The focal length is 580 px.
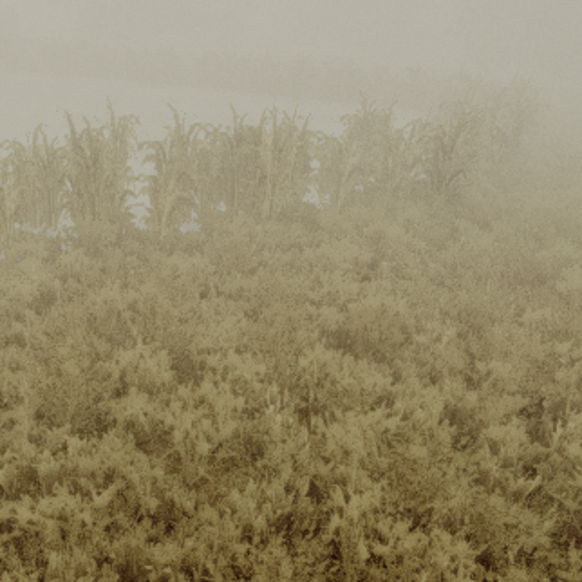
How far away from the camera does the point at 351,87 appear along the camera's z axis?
2782 centimetres

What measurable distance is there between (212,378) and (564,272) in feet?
17.2

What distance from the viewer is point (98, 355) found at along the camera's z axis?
17.8 feet

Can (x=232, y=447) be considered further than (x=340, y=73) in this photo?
No

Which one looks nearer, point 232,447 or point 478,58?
point 232,447

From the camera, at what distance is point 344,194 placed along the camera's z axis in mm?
11062

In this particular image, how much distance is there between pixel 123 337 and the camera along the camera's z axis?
589 centimetres

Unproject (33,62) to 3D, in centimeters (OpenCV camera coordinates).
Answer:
(-1371, -1211, 2899)

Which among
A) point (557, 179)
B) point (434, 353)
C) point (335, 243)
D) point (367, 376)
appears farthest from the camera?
point (557, 179)

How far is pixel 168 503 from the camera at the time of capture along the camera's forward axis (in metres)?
4.00

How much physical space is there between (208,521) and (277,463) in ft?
3.42

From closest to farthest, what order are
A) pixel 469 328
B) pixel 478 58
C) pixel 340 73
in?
pixel 469 328 → pixel 340 73 → pixel 478 58

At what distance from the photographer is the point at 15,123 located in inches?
743

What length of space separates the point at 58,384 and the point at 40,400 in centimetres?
19

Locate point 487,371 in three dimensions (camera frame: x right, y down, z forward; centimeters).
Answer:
(197, 84, 636)

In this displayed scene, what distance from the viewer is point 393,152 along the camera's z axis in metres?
10.7

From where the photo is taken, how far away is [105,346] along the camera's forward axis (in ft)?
17.6

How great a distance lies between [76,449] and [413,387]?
3033 mm

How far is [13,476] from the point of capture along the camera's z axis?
3806 mm

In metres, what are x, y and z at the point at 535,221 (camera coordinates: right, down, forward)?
(4.02, -1.17, 10.47)

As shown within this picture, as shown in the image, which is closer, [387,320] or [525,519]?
[525,519]
